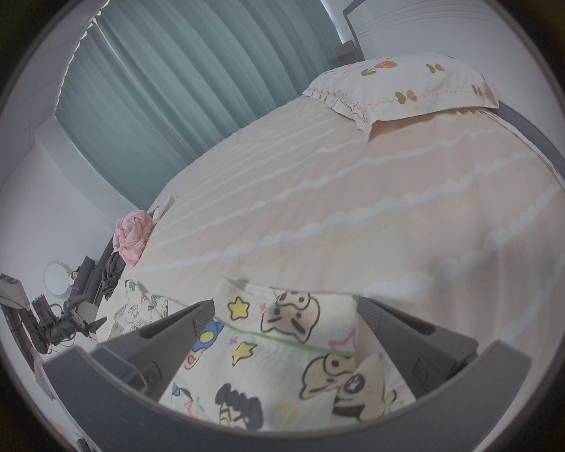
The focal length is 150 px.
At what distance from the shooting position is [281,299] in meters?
0.116

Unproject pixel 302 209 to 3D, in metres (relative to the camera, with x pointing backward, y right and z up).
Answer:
(-0.185, 0.025, 0.021)

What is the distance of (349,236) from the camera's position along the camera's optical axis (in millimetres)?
135

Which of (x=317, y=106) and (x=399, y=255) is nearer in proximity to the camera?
(x=399, y=255)

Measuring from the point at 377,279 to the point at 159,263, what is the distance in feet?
1.411

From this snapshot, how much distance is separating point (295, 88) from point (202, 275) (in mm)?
1430

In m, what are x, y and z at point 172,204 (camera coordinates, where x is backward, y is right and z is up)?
(-0.583, -0.487, 0.096)

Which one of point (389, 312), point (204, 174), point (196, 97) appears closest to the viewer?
point (389, 312)

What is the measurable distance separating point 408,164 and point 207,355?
12.30 inches

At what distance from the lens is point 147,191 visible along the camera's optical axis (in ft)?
5.335

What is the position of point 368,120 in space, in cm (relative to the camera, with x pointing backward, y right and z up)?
(-18.7, 13.3, 16.4)

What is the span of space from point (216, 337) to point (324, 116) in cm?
50.3

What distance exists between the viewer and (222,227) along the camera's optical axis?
25.1 centimetres

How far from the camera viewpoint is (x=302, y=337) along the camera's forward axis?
0.087 m

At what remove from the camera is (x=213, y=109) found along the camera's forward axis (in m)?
1.049

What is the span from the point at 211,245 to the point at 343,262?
202mm

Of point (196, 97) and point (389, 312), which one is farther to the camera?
point (196, 97)

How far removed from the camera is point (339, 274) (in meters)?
0.119

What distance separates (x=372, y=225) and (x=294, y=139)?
0.304 metres

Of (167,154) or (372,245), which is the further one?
(167,154)

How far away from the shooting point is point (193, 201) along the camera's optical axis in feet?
1.396

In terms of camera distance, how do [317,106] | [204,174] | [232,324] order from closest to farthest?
[232,324] < [317,106] < [204,174]

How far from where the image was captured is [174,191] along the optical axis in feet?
2.555
